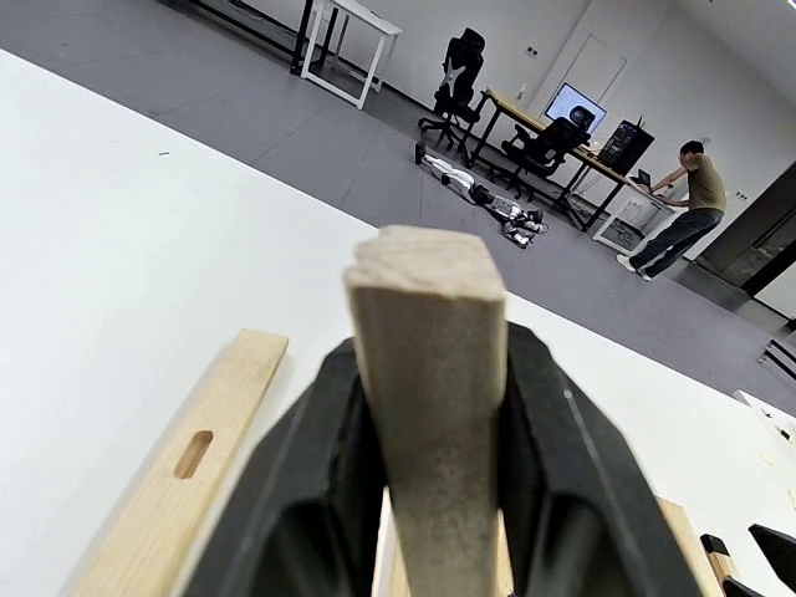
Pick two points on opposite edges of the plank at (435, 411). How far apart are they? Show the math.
Actual span ~ 2.2 cm
Endpoints: (374, 421), (501, 401)
Span in the image = sqrt((501 - 374)**2 + (421 - 401)**2) = 129 px
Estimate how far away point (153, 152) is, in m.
0.45
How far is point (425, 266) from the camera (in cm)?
6.1
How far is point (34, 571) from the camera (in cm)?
16.9
